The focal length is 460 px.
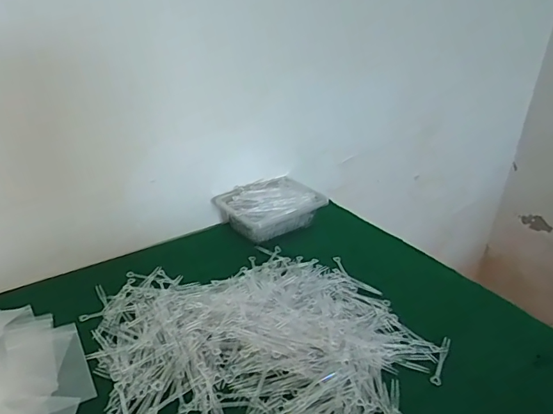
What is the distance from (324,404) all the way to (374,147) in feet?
2.185

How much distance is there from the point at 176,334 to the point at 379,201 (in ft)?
2.237

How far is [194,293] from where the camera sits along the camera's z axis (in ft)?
2.171

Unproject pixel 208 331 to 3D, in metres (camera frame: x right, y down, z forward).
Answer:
(-0.088, 0.160, 0.592)

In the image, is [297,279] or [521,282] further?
[521,282]

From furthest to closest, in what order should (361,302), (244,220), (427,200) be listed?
(427,200)
(244,220)
(361,302)

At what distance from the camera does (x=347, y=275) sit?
2.399ft

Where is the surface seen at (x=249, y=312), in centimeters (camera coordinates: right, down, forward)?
(-3.5, 14.0, 61.2)

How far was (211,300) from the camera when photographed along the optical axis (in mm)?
642

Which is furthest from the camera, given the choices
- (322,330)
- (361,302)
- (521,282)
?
(521,282)

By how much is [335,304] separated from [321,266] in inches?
4.25

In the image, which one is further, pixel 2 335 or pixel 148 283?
pixel 148 283

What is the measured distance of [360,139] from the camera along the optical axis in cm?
104.2

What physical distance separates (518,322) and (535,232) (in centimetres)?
95.1

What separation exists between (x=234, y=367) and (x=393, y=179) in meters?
0.696

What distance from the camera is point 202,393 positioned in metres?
0.523

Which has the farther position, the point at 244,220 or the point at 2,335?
the point at 244,220

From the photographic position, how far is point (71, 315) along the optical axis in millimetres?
622

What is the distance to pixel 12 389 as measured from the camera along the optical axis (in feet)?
1.658

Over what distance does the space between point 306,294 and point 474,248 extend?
117.3 centimetres

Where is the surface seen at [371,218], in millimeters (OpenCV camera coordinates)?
(239, 29, 1165)

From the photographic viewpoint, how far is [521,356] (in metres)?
0.597

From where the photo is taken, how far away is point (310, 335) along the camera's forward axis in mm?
586
